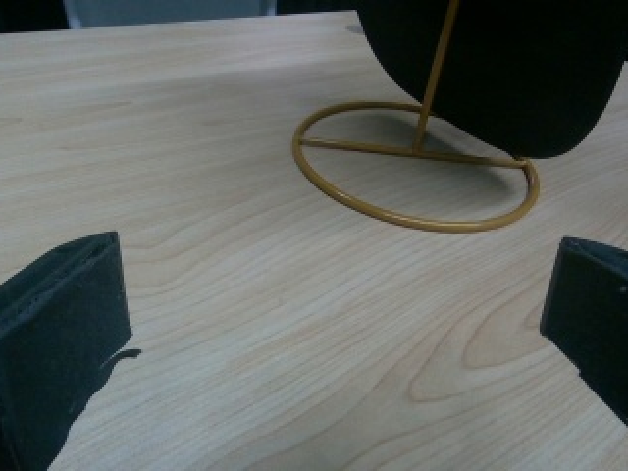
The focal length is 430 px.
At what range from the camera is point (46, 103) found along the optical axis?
0.29 m

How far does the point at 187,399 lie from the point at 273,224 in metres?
0.10

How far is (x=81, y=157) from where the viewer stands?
246mm

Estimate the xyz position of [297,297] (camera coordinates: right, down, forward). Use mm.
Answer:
(-7, 26, 183)

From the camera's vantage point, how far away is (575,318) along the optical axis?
83 millimetres

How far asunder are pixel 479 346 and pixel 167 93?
284 millimetres

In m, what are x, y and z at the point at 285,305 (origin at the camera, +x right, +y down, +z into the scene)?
(-0.012, 0.029, 0.178)

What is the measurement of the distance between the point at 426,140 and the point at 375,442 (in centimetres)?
22.6

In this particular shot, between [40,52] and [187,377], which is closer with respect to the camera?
[187,377]

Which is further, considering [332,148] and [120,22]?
[120,22]

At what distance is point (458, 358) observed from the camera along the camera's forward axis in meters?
0.17

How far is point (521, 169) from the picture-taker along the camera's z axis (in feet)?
0.95

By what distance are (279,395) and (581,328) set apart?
0.322 ft

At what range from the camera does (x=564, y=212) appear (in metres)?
0.26

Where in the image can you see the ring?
(413, 210)

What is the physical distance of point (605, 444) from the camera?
5.82 inches

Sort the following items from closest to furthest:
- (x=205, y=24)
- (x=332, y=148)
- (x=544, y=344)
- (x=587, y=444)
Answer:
(x=587, y=444)
(x=544, y=344)
(x=332, y=148)
(x=205, y=24)

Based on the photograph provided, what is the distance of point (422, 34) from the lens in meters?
0.26
